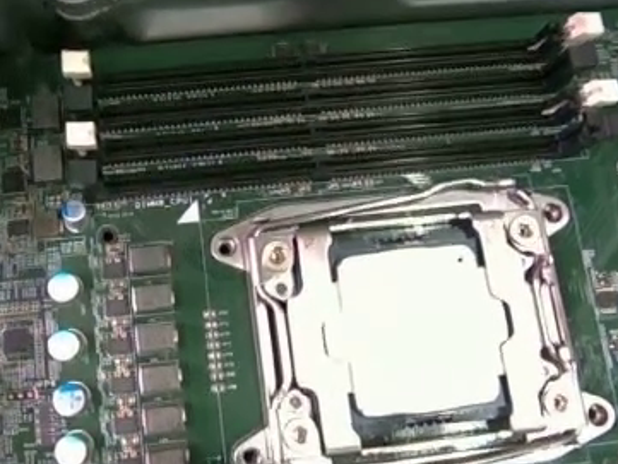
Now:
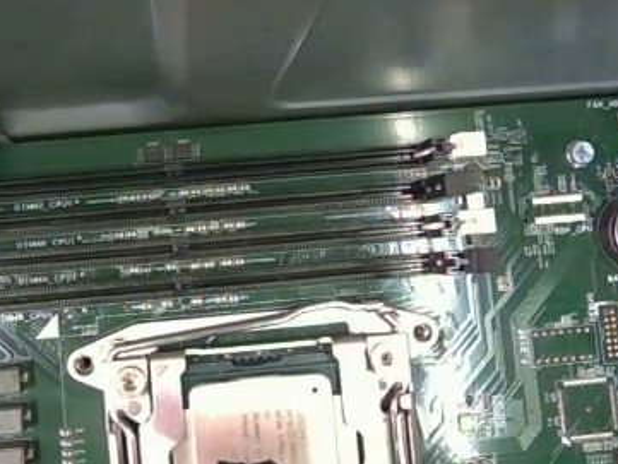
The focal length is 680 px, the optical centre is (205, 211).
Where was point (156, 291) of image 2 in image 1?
[294, 176]
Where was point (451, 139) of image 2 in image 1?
[569, 21]
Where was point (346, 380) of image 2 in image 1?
[489, 253]
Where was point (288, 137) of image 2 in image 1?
[409, 36]
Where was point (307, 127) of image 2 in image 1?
[425, 27]
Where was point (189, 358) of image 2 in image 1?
[334, 233]
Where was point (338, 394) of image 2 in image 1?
[482, 266]
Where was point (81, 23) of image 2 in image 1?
out of view
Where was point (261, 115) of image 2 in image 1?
[383, 15]
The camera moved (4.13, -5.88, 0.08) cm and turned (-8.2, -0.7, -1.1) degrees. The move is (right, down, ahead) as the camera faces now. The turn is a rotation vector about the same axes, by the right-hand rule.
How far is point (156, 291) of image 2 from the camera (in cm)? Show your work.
In image 1: (294, 176)
Lens distortion: small
Without the rotation = (294, 176) rotated by (8.2, 0.7, 1.1) degrees = (306, 79)
Parallax in y = 79 - 291 = -212 px
Pixels from centre = 79 - 211 = -132 px
Depth = (focal length * move down - pixels from centre * move ahead) / parallax = (680 * (-5.88) - (-132) * 0.08) / (-212) = (-3998.4 - (-10.56)) / (-212) = -3987.84 / (-212) = 18.8 cm
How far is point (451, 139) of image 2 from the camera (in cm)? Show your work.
In image 1: (569, 21)
Lens distortion: small
Without the rotation = (569, 21) rotated by (8.2, 0.7, 1.1) degrees = (604, -83)
Parallax in y = -83 - 139 = -222 px
Pixels from centre = -83 - 211 = -294 px
Depth = (focal length * move down - pixels from centre * move ahead) / parallax = (680 * (-5.88) - (-294) * 0.08) / (-222) = (-3998.4 - (-23.52)) / (-222) = -3974.88 / (-222) = 17.9 cm
